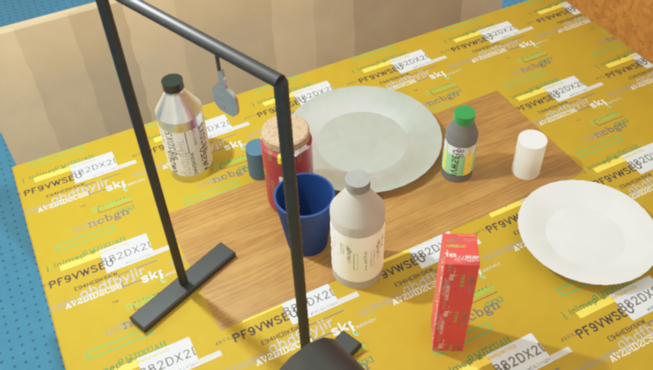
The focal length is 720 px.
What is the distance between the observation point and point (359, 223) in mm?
859

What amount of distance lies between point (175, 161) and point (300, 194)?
209 mm

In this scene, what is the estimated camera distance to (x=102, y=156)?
1.14 metres

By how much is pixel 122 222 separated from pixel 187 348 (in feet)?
0.80

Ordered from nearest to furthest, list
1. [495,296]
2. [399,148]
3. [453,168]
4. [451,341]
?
[451,341] < [495,296] < [453,168] < [399,148]

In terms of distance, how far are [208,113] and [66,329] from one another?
1.440 ft

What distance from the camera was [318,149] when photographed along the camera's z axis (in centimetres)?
112.9

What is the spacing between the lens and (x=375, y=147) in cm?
112.9

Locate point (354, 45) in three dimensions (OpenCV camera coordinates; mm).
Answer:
(59, -295, 1515)

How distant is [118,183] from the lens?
3.599 feet

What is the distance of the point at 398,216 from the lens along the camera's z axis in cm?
103.4

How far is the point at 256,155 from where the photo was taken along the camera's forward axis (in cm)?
105.3

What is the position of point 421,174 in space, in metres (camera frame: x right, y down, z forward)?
(0.141, -0.015, 1.068)

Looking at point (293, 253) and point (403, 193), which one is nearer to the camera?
point (293, 253)

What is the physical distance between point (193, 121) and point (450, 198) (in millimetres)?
388

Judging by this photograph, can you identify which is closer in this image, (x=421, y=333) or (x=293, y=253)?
(x=293, y=253)

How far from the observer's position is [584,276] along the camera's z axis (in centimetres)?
93.4
